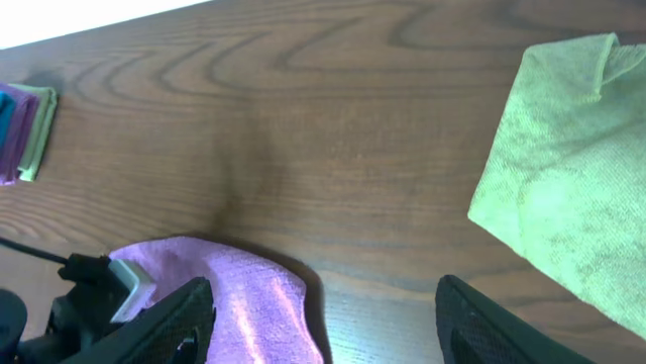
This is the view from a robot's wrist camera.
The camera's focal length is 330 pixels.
[request] from the fingertips, is the purple cloth at pixel (260, 334) under 50 centimetres away
[A] Yes
[B] No
[reply] A
[request] Left or right: which way must the jaws travel to line up with the green cloth at pixel (559, 201)?
[A] left
[B] right
[reply] B
